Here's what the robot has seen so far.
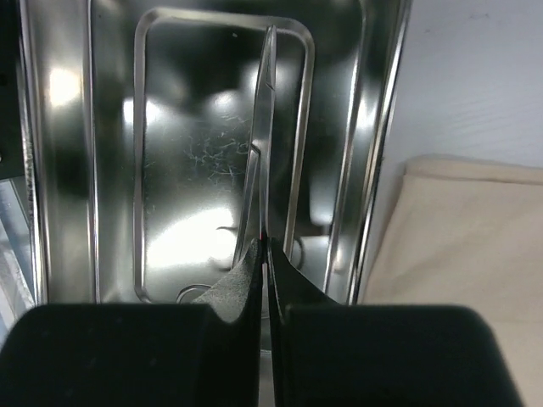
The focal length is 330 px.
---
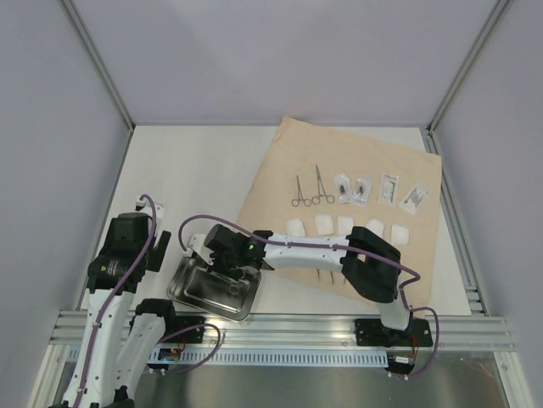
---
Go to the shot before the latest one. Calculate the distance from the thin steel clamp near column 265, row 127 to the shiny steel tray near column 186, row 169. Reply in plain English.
Approximately 2.0 inches.
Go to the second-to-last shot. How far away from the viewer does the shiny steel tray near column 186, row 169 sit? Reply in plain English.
Looks like 7.3 inches.
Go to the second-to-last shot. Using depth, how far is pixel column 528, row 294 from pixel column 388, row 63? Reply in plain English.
Best guess: 6.3 inches.
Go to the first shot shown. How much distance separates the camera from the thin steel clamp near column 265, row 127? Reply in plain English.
Roughly 7.0 inches from the viewpoint.
